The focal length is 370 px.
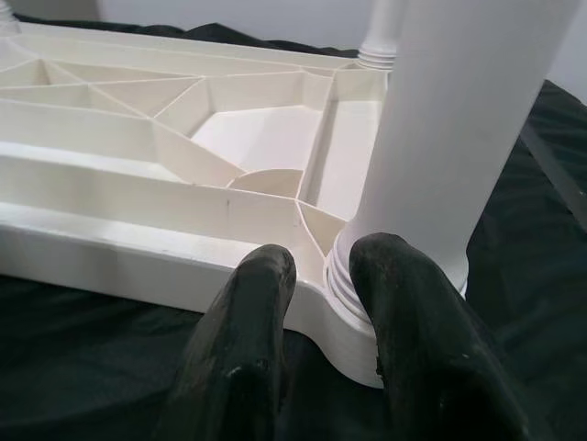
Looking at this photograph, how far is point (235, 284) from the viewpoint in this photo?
7.4 centimetres

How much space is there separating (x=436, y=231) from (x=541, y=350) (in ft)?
0.311

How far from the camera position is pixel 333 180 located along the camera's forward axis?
0.230 meters

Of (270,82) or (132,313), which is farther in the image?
(270,82)

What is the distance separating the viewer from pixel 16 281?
0.532 ft

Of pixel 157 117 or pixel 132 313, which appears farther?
pixel 157 117

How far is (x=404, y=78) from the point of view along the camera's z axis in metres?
0.088

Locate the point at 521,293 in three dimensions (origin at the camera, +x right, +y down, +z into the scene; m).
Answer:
(0.114, 0.037, 0.181)

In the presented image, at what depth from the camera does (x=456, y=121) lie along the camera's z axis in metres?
0.086

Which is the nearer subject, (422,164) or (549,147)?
(422,164)

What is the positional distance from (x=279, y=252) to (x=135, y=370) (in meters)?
0.084

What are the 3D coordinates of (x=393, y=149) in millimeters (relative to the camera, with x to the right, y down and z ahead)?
(27, -18, 96)

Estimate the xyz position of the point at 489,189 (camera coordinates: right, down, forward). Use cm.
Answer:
(5.3, -0.8, 9.8)

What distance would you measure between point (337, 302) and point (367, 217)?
0.031 meters

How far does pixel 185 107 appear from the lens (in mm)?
272

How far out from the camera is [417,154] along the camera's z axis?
9.3cm

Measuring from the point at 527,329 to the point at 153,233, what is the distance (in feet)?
0.579

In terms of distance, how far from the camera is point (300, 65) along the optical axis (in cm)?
33.1

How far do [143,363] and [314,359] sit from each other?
2.52 inches

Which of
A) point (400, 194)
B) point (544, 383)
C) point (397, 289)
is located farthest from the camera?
point (544, 383)

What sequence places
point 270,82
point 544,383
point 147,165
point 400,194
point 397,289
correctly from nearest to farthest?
1. point 397,289
2. point 400,194
3. point 544,383
4. point 147,165
5. point 270,82

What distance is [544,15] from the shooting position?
74 mm
